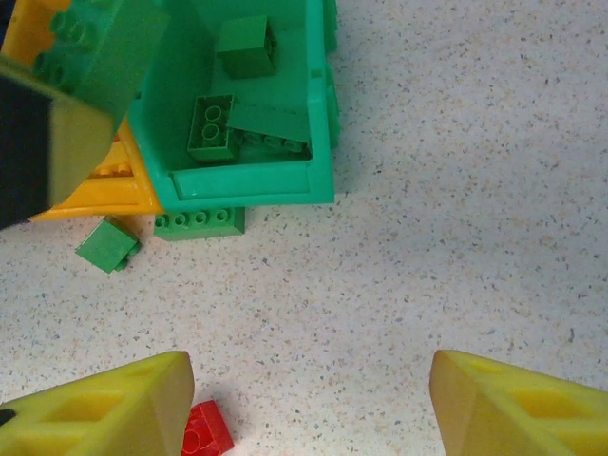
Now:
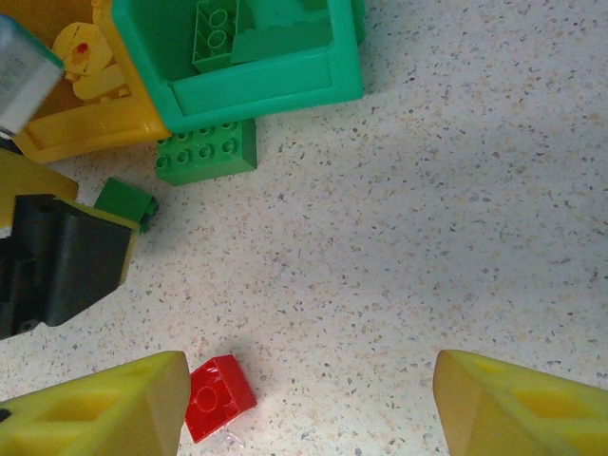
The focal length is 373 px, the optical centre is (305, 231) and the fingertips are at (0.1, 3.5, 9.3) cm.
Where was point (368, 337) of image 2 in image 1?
[333, 388]
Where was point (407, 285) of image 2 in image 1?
[367, 345]
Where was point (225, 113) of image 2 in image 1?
[217, 202]
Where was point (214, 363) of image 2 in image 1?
[199, 407]
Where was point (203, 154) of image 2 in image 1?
[199, 219]
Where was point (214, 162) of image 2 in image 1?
[208, 226]
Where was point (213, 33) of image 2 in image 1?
[207, 126]
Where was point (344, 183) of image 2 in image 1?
[319, 254]
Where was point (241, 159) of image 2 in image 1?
[232, 226]
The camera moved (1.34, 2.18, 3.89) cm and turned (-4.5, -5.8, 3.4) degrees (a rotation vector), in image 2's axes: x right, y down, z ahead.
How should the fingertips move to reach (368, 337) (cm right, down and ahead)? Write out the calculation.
Same point in image 1: (333, 388)
Lens distortion: small, but the point shifts too little to triangulate reliably
Estimated depth ≈ 19.4 cm
Right of the camera = (x - centre x) · depth / focal length = (368 - 305) · 19.4 / 373 = 3.3 cm
Down from the camera = (y - centre y) · depth / focal length = (337 - 231) · 19.4 / 373 = 5.5 cm
From the fingertips = (right, down, depth) - fingertips = (3.3, 5.5, 19.4) - (0.1, 3.5, 9.3) = (3.2, 2.0, 10.1) cm
Would closing now pinch that exact spot? no
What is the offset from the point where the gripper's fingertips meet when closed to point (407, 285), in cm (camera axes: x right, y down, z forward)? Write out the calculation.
Same point in image 1: (367, 345)
Lens distortion: small
Without the rotation = (367, 345) rotated by (4.5, 5.8, -3.4) degrees = (411, 311)
Parallax in y = 311 - 285 = 26 px
Pixels from centre = 311 - 231 = 80 px
Depth = (focal length · move down - pixels from centre · move ahead) / parallax = (373 · 2.18 - 80 · 3.89) / 26 = (813.14 - 311.2) / 26 = 501.94 / 26 = 19.3 cm
Right of the camera = (x - centre x) · depth / focal length = (407 - 305) · 19.3 / 373 = 5.3 cm
Down from the camera = (y - centre y) · depth / focal length = (285 - 231) · 19.3 / 373 = 2.8 cm
From the fingertips = (right, down, depth) - fingertips = (5.3, 2.8, 19.3) - (0.1, 3.5, 9.3) = (5.2, -0.7, 10.0) cm
Would closing now pinch that exact spot? no
